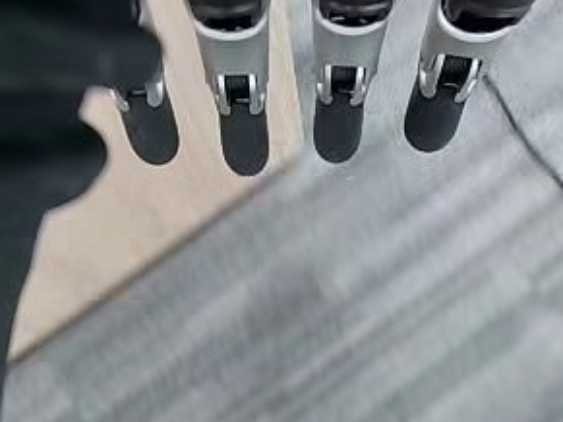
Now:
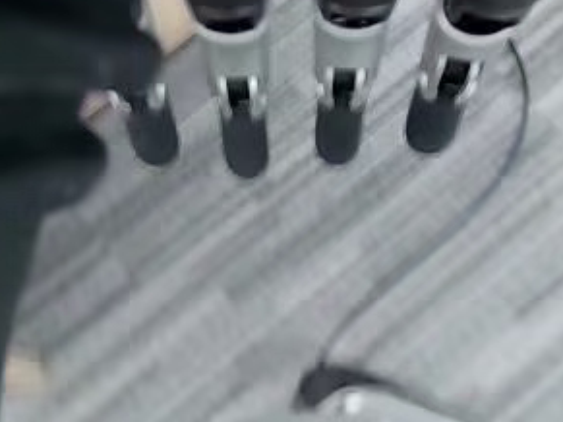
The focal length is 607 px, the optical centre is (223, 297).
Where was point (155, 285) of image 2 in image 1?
out of view
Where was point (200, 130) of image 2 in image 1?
[206, 335]
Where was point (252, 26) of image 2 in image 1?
on the gripper
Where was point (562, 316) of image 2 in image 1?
out of view
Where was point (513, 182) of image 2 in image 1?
out of view
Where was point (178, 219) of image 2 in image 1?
out of view
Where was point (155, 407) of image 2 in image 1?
out of view
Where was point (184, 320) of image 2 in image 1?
out of view
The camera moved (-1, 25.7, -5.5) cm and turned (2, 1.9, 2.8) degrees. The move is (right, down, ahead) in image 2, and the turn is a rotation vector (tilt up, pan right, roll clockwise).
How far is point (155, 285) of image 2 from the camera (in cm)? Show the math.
In image 1: out of view, so can't triangulate
Depth by eye ≈ 67.1 cm
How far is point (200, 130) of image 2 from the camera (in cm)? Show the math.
In image 1: (206, 335)
Lens distortion: small
Without the rotation = (206, 335) rotated by (-2, -1.9, -2.8) degrees = (188, 358)
Parallax in y = 358 − 130 = 228 px
Pixels from centre = 358 − 297 = 61 px
Depth = (focal length × move down − pixels from centre × move ahead) ÷ parallax = (607 × 25.7 − 61 × (-5.5)) ÷ 228 = (15599.9 − (-335.5)) ÷ 228 = 15935.4 ÷ 228 = 69.9 cm
